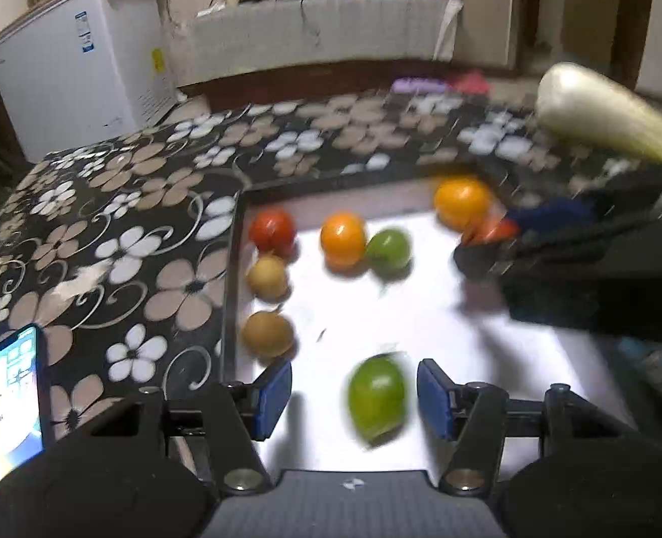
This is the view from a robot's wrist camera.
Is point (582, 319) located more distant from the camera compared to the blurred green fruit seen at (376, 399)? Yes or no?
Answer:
No
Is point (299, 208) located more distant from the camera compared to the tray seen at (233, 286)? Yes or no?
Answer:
Yes
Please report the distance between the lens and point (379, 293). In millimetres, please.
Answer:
224
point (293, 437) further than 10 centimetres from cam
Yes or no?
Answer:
Yes
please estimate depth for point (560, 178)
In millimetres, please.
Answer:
303
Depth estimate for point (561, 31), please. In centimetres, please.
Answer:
246.3
